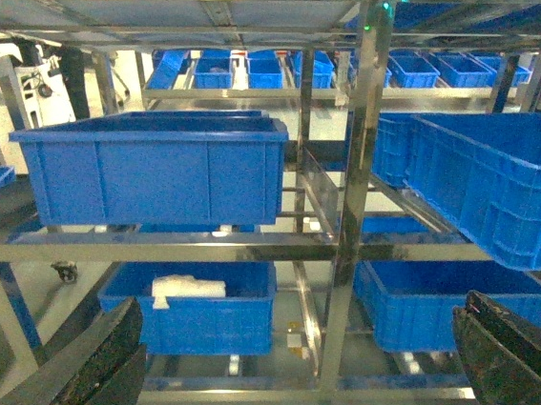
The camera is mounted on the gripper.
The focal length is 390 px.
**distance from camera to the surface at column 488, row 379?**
8.7 cm

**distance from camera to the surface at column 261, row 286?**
113.0 cm

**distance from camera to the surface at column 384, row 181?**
102.5 cm

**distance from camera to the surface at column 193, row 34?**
81.0 cm

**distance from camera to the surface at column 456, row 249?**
67.5 cm

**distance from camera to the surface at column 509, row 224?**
57.1 cm

